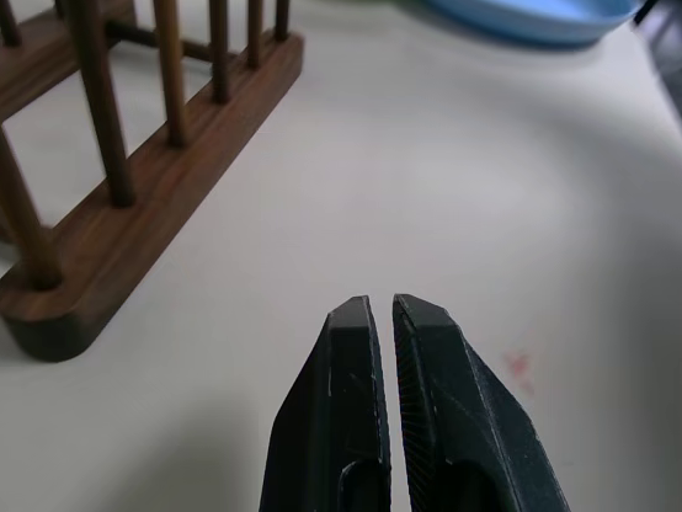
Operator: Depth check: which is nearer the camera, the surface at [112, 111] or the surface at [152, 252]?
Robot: the surface at [112, 111]
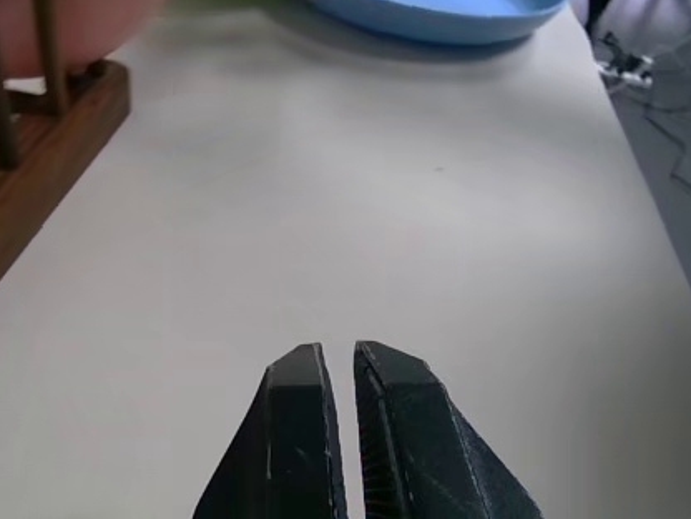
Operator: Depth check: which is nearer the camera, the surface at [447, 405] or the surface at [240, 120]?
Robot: the surface at [447, 405]
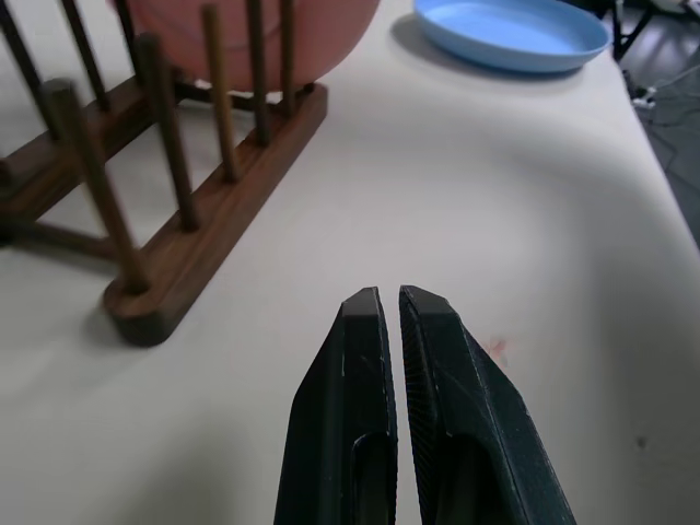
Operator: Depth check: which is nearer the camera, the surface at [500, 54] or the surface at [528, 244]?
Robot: the surface at [528, 244]
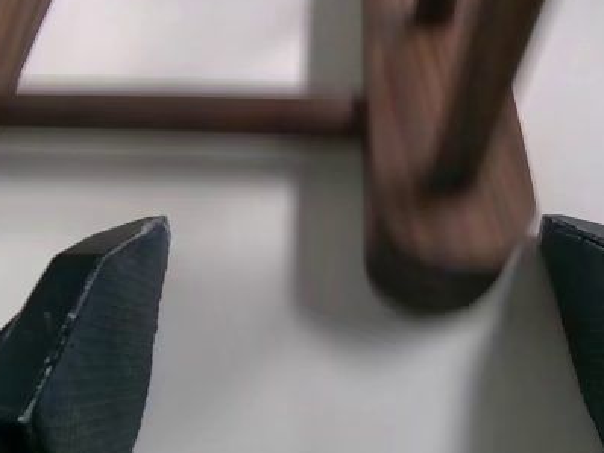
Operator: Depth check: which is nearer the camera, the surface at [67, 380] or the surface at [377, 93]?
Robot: the surface at [67, 380]
